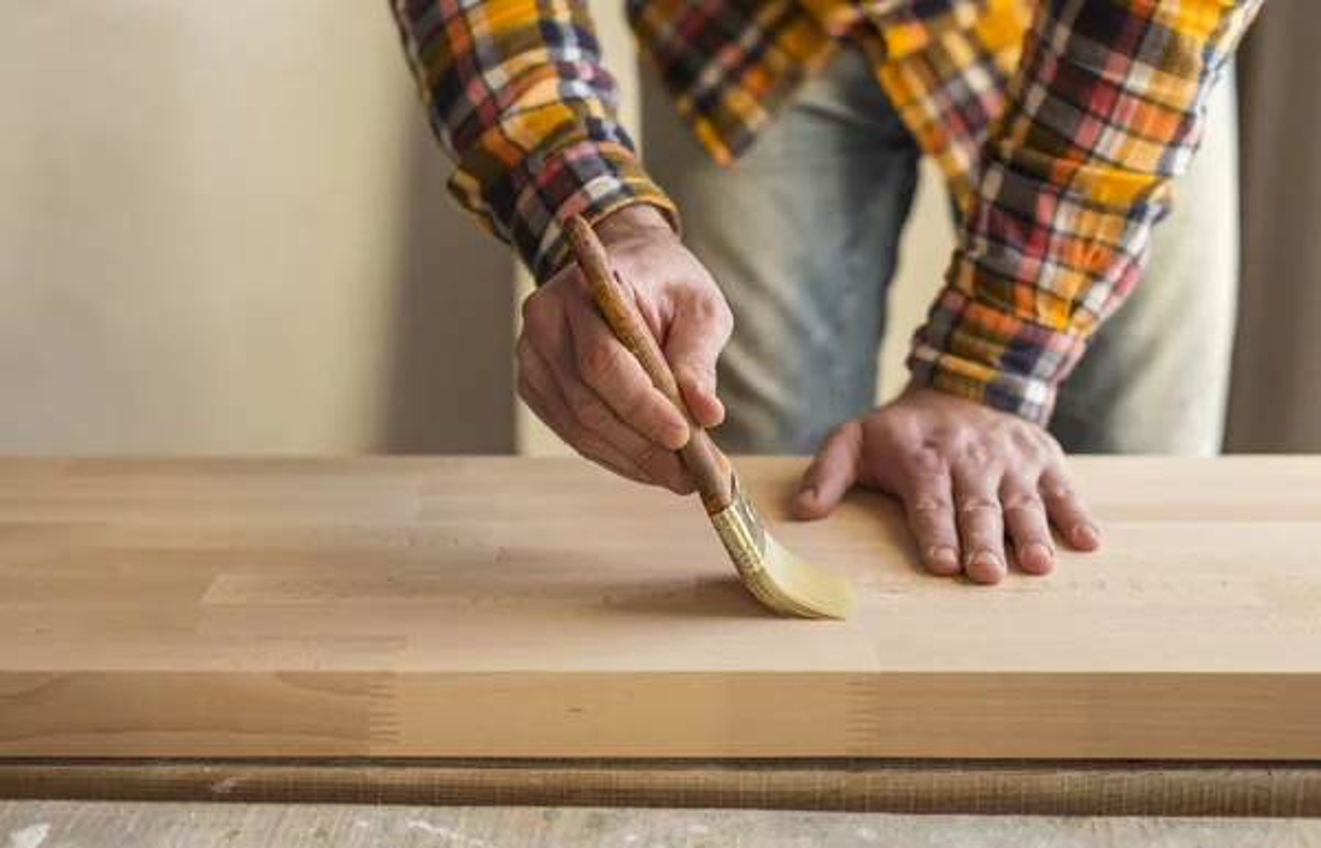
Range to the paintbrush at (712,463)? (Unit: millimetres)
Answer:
1115 millimeters or so.
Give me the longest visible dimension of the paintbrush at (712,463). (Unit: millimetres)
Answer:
I make the paintbrush at (712,463) about 228 millimeters.
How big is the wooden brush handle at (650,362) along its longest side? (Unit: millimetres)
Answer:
161 millimeters or so.
